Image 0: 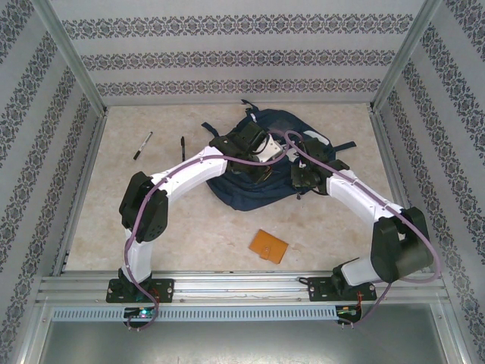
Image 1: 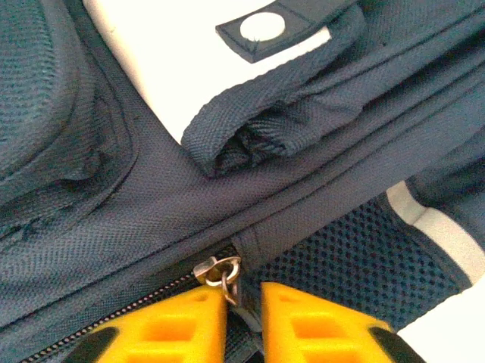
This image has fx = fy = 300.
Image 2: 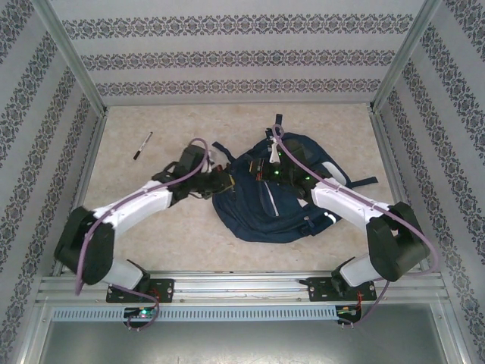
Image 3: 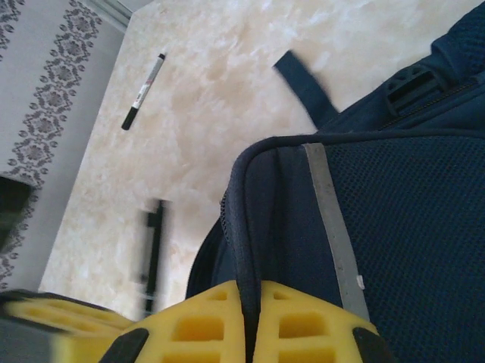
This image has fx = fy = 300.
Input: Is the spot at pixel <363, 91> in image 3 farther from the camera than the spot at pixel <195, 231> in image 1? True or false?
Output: True.
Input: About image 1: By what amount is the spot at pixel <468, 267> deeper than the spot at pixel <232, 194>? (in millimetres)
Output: About 40 mm.
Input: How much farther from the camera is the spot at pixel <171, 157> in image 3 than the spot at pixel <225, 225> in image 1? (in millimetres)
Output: 312 mm.
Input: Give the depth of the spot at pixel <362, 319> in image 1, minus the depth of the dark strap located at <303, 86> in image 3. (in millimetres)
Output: -225 mm.
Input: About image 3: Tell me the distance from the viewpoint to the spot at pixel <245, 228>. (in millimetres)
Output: About 81 mm.
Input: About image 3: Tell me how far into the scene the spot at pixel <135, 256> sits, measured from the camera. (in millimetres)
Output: About 399 mm.
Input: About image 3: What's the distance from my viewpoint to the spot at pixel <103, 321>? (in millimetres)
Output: About 145 mm.
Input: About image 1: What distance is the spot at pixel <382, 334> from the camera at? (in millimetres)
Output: About 61 mm.
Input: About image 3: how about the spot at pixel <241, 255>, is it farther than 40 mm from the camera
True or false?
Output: True.
